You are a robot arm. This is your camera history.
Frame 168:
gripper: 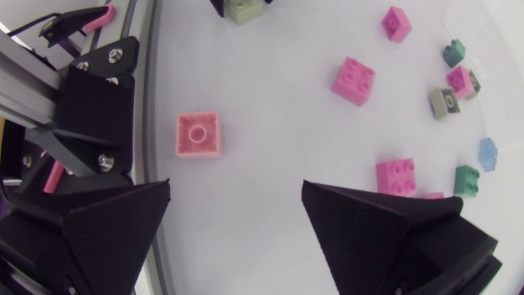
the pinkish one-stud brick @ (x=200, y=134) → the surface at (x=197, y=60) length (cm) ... 8
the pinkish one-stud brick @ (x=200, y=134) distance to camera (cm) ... 16
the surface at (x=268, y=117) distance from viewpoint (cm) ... 18
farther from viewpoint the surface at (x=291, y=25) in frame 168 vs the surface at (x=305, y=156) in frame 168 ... surface at (x=291, y=25) in frame 168
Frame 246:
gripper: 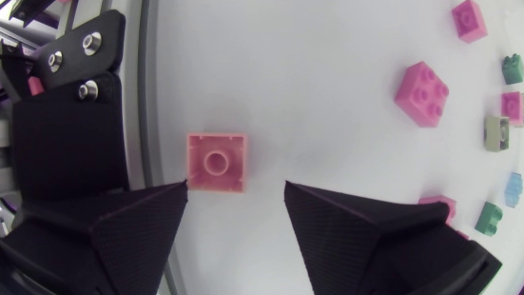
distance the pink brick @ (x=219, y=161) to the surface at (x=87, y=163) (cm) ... 7
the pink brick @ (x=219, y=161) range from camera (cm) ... 11
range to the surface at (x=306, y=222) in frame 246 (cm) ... 9
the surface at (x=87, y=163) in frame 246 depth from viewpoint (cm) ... 7
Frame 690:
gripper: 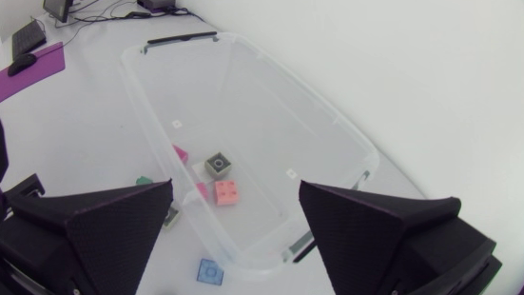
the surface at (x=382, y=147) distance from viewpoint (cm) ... 52
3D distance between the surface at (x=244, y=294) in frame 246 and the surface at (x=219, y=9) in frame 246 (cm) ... 21
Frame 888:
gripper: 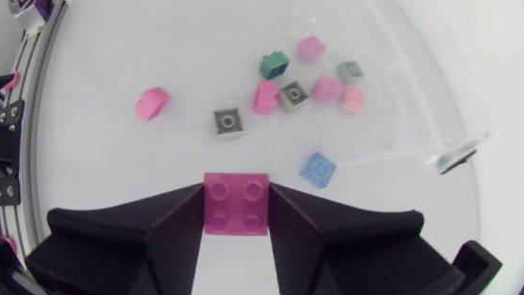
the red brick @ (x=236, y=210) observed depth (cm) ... 10
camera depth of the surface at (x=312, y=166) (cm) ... 25
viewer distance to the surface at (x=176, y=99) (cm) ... 25
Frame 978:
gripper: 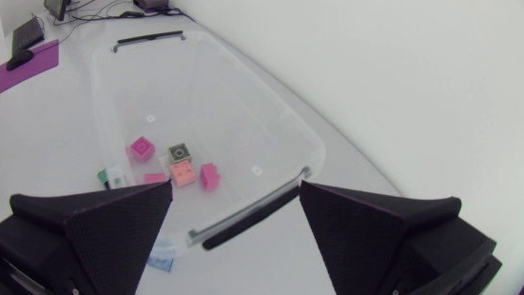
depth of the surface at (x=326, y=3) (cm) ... 41
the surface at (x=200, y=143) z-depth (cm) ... 39
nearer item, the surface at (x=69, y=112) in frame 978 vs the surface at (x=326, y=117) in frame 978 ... surface at (x=69, y=112) in frame 978
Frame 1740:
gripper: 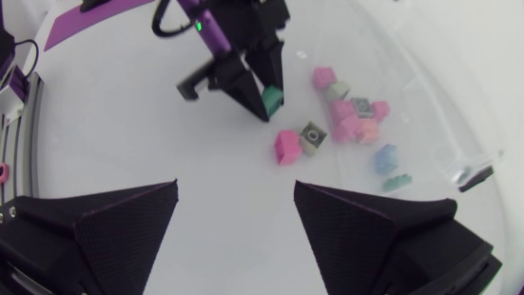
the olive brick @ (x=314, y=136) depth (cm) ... 27
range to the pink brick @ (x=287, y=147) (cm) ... 24
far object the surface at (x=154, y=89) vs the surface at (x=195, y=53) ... surface at (x=195, y=53)
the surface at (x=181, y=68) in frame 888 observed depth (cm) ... 27
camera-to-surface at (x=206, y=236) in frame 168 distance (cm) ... 16
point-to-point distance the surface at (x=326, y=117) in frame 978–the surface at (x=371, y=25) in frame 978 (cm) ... 27
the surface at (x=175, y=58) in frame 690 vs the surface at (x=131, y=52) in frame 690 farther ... surface at (x=175, y=58) in frame 690
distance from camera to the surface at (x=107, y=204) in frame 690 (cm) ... 5
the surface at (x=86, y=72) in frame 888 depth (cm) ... 23
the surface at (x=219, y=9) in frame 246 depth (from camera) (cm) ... 12
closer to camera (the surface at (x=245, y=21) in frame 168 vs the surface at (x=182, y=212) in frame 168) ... surface at (x=182, y=212) in frame 168
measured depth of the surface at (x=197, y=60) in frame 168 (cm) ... 19
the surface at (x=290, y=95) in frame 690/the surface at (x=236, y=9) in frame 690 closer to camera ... surface at (x=290, y=95) in frame 690
